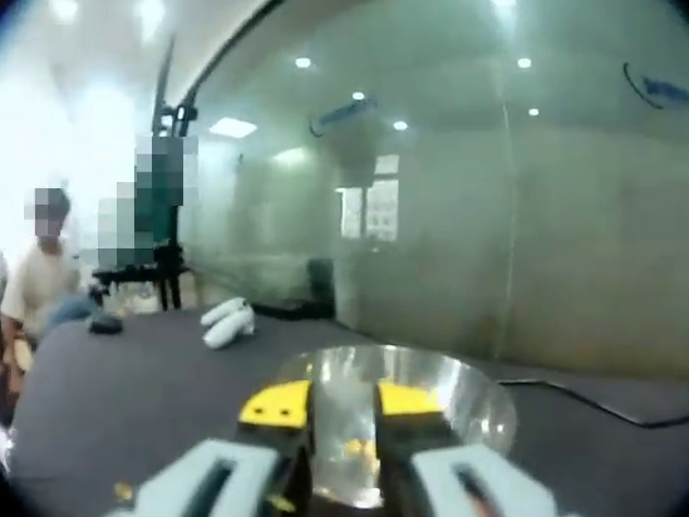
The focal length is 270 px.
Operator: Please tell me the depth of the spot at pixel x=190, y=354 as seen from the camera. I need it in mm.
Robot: 389
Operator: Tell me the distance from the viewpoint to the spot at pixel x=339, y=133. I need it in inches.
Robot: 24.7
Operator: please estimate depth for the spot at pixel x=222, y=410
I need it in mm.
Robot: 257
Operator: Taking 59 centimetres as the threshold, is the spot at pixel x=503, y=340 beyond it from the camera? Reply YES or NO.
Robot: NO
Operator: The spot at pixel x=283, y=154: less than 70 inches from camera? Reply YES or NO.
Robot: YES
